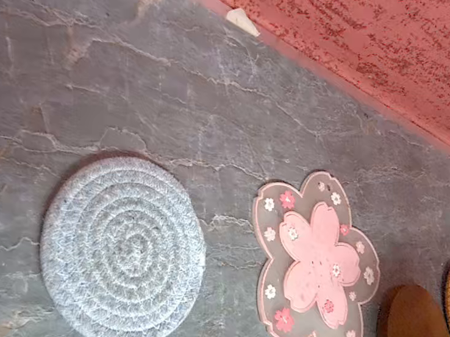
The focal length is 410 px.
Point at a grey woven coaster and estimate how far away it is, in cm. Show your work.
Pixel: (121, 231)
Edges: (41, 252), (204, 252)
Span in the image = 204 - 41 = 163 px
Actual span ≈ 10.2 cm
Depth = focal length * actual span / span in the image = 410 * 10.2 / 163 = 25.7 cm
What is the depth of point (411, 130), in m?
0.494
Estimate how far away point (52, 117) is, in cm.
24.2
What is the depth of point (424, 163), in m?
0.493
